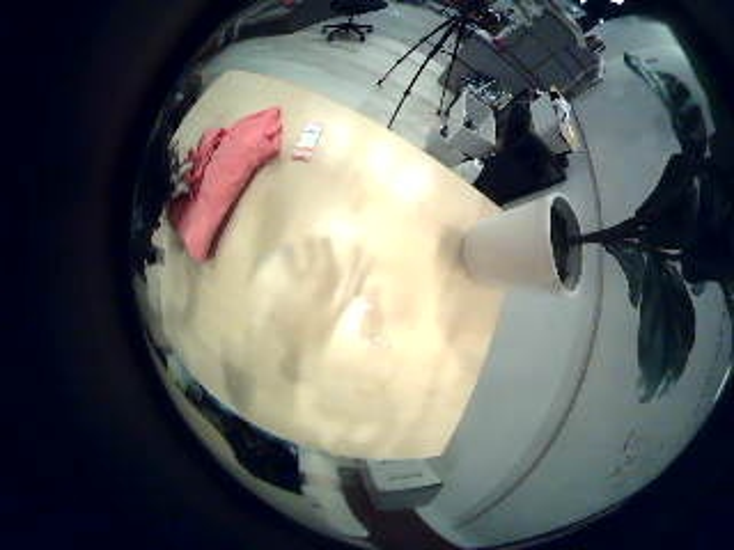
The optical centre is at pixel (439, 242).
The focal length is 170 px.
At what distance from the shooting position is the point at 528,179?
1051mm

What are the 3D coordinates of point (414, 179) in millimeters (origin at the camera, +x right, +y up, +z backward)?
(-58, 136, -359)

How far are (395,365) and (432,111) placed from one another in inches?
72.20

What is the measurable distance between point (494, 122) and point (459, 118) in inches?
12.06

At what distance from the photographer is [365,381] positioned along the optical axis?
0.827ft

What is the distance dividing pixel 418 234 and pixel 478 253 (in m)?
0.13

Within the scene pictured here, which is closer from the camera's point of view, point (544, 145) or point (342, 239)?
point (342, 239)

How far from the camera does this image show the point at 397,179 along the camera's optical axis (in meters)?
0.34

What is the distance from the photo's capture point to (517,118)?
99.2 cm

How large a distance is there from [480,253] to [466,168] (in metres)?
0.81

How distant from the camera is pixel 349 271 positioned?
276mm

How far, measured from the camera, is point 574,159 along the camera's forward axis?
0.89 m

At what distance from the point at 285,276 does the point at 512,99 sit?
185.7 centimetres

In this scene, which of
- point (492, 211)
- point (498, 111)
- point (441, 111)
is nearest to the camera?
point (492, 211)

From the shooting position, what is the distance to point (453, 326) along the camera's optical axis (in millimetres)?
357

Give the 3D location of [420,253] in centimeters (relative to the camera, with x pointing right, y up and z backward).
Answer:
(-4.0, -2.2, -34.5)

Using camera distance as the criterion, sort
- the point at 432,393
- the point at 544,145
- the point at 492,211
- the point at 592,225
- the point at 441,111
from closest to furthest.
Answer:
the point at 432,393 → the point at 492,211 → the point at 592,225 → the point at 544,145 → the point at 441,111

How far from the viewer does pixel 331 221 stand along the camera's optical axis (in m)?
0.27

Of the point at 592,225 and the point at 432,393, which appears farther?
the point at 592,225

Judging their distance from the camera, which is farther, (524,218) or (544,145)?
(544,145)

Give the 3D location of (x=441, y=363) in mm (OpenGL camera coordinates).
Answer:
(2, -267, -331)

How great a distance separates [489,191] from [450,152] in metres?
0.43

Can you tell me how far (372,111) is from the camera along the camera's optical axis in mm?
1096
